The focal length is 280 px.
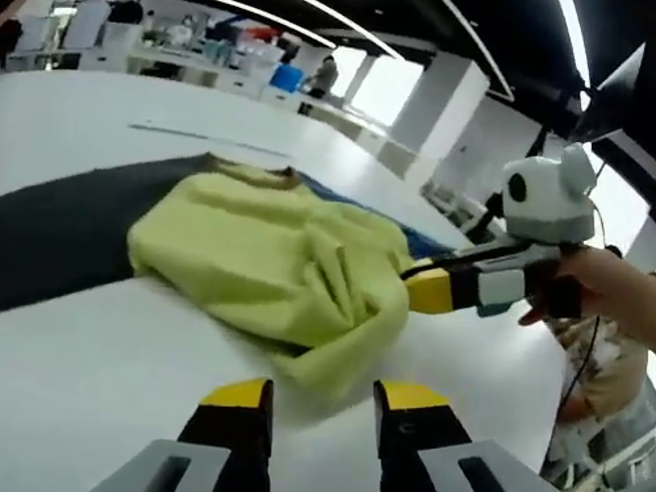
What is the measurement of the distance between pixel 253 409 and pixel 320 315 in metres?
0.07

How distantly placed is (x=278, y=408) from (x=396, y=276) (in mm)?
111

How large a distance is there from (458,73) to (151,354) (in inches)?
190.23

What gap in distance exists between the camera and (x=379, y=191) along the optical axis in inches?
22.25

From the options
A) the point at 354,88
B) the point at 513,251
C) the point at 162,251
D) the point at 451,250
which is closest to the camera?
the point at 162,251

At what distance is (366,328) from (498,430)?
0.566 feet

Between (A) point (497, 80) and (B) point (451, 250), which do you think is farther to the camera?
(A) point (497, 80)

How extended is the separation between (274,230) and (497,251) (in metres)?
0.19

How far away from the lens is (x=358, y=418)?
0.444ft

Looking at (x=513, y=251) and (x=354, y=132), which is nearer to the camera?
(x=513, y=251)

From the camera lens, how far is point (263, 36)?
16.136 feet

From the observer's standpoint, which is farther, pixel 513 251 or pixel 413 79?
pixel 413 79

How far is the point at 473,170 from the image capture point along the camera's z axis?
4.38m

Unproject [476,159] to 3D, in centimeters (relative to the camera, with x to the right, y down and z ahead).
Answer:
(265.6, -157.5, 435.1)

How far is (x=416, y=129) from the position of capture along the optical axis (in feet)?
13.03

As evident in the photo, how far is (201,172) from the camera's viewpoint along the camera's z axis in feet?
0.89

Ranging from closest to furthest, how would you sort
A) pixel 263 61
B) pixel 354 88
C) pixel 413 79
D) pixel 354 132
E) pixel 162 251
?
1. pixel 162 251
2. pixel 263 61
3. pixel 354 132
4. pixel 413 79
5. pixel 354 88

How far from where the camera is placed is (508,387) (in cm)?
22.3

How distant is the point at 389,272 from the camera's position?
0.601 feet

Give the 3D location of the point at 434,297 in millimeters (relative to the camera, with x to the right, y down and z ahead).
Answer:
(71, 34, 175)

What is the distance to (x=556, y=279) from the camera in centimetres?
15.2

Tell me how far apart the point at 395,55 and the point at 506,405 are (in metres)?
6.35

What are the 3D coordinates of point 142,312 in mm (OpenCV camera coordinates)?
(-100, 35, 124)
